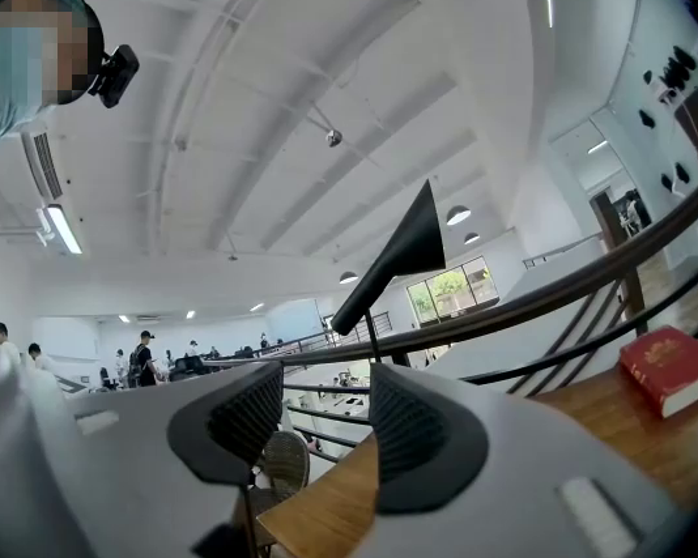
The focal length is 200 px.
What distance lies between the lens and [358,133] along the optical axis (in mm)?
3081

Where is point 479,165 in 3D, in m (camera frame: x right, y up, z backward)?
(3.572, 2.962, -4.438)

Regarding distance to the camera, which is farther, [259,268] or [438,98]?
[259,268]

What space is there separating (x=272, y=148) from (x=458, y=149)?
398.3 centimetres

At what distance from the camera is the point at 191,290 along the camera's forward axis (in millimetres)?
4126

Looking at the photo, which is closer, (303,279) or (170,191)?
(170,191)

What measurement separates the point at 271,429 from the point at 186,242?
5582mm

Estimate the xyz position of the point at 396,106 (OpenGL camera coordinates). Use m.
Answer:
(0.909, 2.935, -2.717)

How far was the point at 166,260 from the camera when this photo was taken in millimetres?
3817

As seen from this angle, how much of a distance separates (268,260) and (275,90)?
4488 millimetres

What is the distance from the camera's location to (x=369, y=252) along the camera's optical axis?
24.729ft

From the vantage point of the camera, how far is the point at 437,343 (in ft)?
2.601

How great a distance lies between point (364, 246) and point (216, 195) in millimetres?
5252

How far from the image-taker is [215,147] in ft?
7.155

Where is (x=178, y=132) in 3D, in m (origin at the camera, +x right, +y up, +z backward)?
(-2.152, 1.893, -1.604)

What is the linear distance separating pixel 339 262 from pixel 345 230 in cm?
169.1

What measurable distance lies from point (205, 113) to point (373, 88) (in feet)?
7.894

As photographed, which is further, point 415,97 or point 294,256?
point 294,256

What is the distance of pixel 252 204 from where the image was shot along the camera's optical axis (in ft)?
12.175

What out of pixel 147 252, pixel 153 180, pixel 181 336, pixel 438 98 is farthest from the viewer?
pixel 181 336

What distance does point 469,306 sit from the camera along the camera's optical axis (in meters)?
6.435

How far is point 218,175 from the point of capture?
2.702 m

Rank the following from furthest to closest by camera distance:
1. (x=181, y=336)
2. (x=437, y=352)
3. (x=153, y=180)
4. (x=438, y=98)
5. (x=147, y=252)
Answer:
1. (x=437, y=352)
2. (x=181, y=336)
3. (x=147, y=252)
4. (x=438, y=98)
5. (x=153, y=180)
